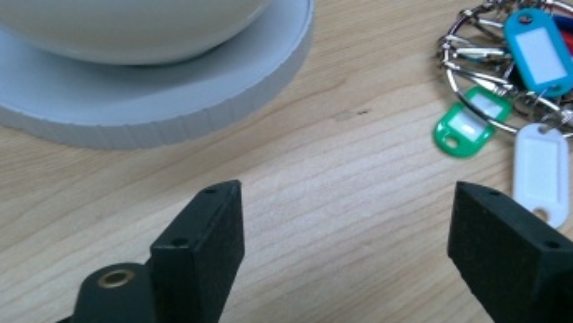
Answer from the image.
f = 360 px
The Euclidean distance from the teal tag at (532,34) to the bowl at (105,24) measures 17.8 cm.
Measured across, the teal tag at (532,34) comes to 2.4 cm.
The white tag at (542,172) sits 14.9 cm from the camera.
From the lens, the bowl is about 10.8 cm away.
